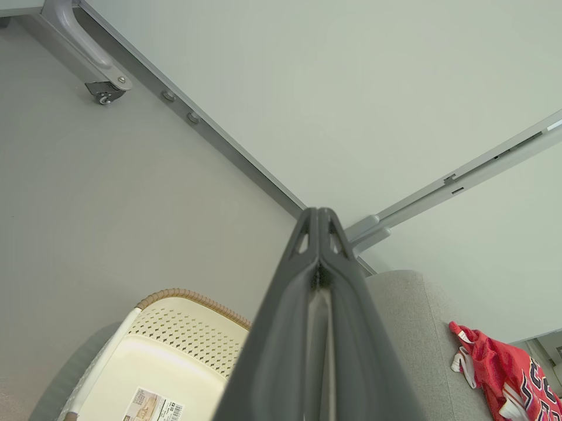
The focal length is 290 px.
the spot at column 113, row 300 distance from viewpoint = 50 cm
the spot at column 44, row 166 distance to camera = 53 cm
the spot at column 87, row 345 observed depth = 45 cm
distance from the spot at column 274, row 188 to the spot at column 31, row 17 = 71 cm
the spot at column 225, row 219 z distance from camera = 76 cm
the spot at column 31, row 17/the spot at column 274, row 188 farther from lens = The spot at column 274, row 188
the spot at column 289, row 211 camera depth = 98 cm
